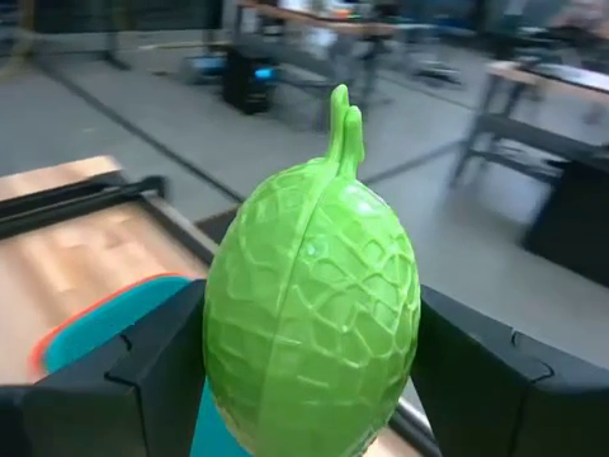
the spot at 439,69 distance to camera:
505.8 centimetres.
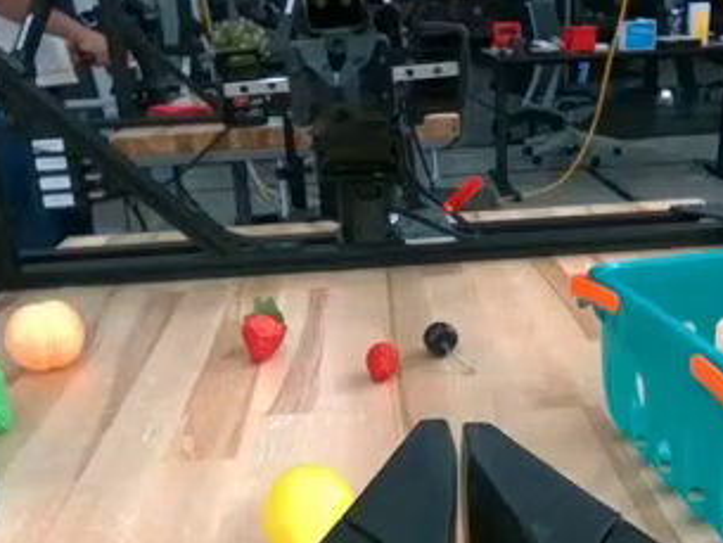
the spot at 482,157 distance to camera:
496.9 centimetres.
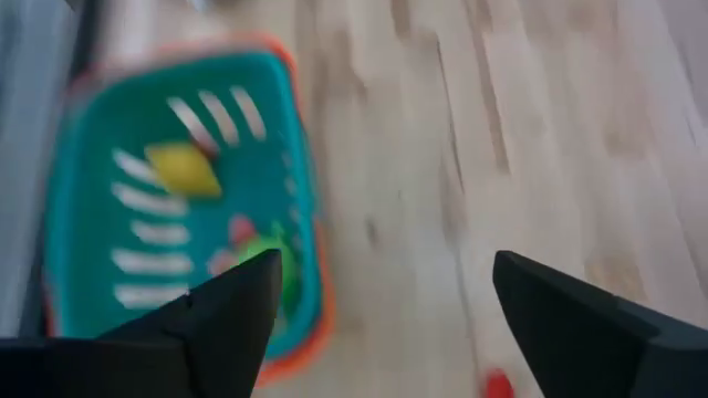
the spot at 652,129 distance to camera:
32.3 centimetres.
